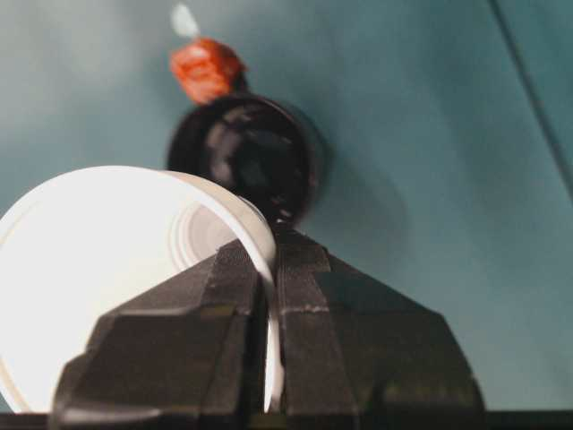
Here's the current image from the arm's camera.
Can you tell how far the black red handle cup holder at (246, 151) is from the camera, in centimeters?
31.8 cm.
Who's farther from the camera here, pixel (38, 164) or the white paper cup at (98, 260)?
Pixel (38, 164).
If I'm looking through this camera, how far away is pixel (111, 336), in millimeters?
64 mm.
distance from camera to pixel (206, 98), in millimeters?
260 mm.
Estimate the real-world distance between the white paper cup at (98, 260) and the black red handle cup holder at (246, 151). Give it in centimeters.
18.4 cm.
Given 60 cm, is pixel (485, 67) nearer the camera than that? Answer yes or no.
Yes.
